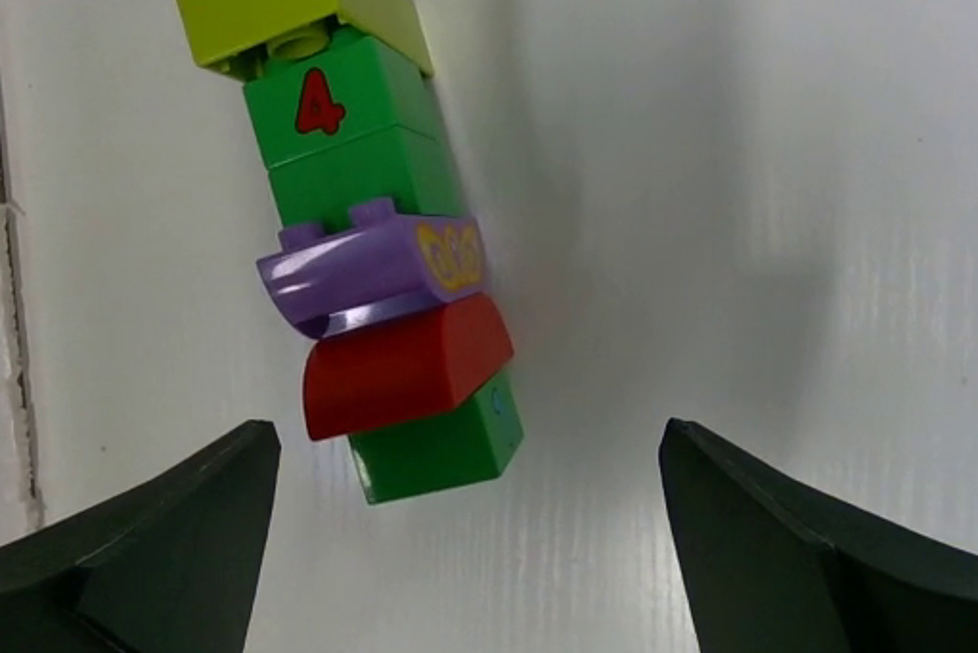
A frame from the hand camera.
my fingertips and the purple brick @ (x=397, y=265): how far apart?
That's about 0.038 metres.
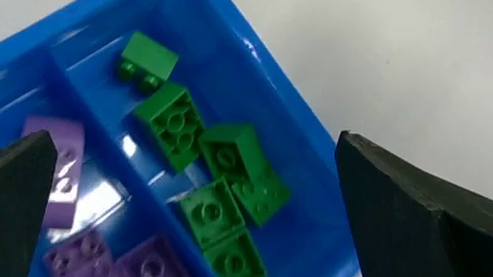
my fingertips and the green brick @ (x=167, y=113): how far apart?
That's about 0.149 metres.
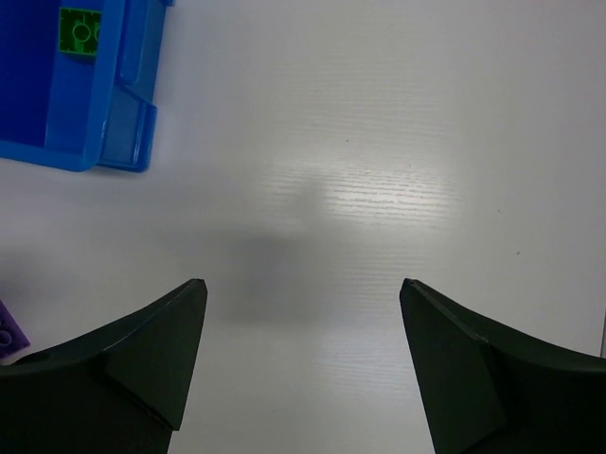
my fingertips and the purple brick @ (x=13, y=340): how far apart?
That's about 0.301 metres.
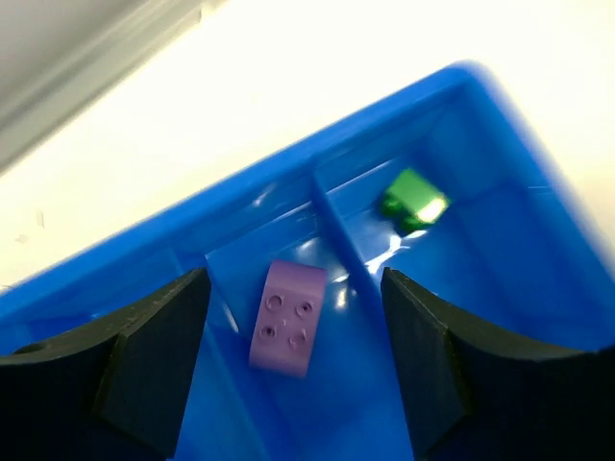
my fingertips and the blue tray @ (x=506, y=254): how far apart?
That's about 0.130 metres.
